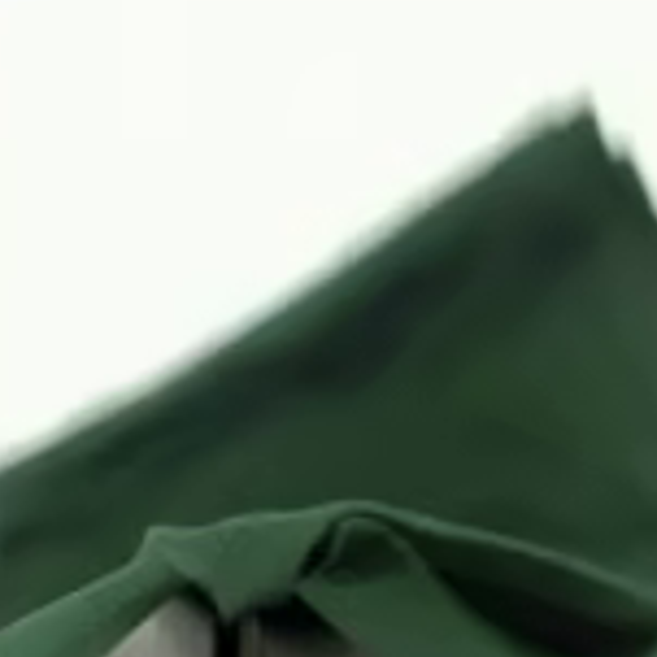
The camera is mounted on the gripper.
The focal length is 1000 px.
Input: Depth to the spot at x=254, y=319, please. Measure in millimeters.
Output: 379 millimetres
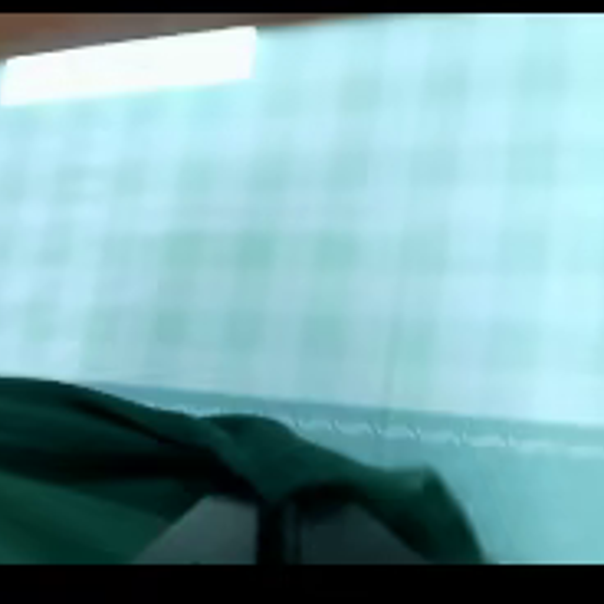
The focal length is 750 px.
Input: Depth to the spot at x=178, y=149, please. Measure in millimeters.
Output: 574 millimetres
